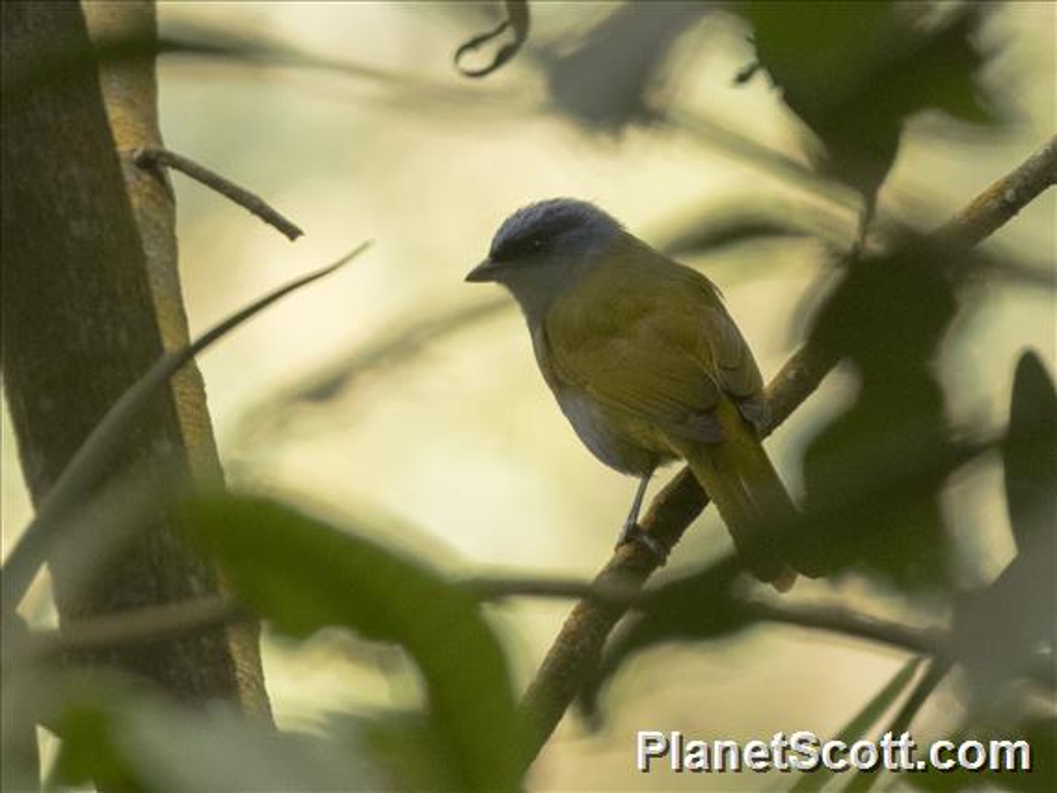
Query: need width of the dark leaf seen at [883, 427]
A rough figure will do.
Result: 4cm
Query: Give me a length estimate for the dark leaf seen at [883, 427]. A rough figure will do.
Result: 10cm
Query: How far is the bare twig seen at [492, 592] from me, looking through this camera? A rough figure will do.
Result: 83cm
